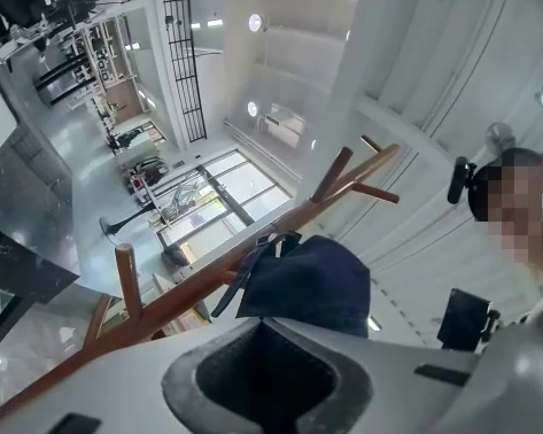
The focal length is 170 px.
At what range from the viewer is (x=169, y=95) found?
3.913m

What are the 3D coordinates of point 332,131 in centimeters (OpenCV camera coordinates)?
(59.5, -83.5, 158.0)

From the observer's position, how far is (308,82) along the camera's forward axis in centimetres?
385.0

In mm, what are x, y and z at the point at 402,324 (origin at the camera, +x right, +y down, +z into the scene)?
(2201, 1715, 2198)

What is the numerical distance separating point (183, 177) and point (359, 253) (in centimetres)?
507.1

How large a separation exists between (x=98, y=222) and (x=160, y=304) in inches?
95.97

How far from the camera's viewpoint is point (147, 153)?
454.4 cm

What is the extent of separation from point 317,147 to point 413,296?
2.395 meters

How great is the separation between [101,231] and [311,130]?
16.349 feet

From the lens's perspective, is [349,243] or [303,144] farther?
[303,144]

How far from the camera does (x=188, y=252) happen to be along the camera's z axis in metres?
4.042

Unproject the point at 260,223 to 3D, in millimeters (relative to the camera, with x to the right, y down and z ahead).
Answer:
(-296, 163, 4483)

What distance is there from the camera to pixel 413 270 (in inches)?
70.44

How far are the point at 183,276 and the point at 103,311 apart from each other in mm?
3773

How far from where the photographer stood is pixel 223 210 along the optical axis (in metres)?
4.853

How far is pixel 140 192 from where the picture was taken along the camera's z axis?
4114 millimetres

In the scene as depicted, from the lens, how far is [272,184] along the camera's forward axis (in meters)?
5.585

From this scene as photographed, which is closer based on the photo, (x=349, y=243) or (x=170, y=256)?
(x=349, y=243)

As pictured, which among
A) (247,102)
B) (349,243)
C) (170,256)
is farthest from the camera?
(247,102)

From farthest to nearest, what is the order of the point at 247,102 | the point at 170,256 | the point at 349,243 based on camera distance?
the point at 247,102, the point at 170,256, the point at 349,243

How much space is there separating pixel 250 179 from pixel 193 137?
2.535m

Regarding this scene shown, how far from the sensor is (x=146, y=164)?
14.502 ft

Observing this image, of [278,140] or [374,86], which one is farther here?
[278,140]
